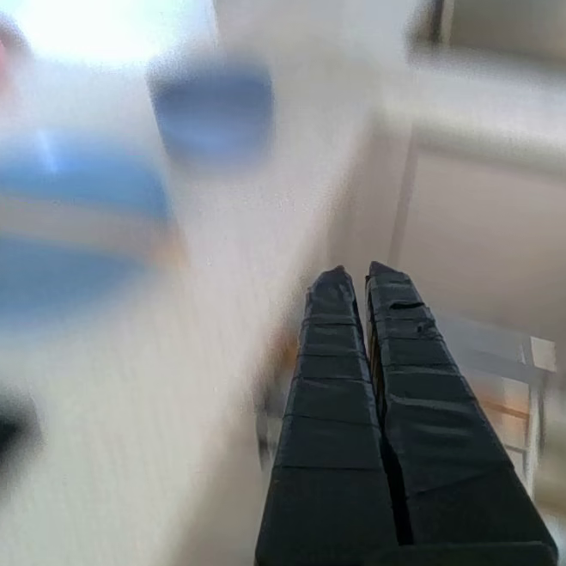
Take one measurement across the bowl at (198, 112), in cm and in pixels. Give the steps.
Actual size ≈ 10.3 cm
Edge pixels: (155, 112), (273, 112)
Apparent size = 273 - 155 = 118 px
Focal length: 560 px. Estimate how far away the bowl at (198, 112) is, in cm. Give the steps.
Depth = focal length * actual size / apparent size = 560 * 10.3 / 118 = 48.9 cm
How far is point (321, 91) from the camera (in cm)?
57.1
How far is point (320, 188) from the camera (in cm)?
46.8
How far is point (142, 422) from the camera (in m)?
0.32
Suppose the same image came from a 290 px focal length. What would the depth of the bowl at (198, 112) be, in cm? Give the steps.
Depth = focal length * actual size / apparent size = 290 * 10.3 / 118 = 25.3 cm
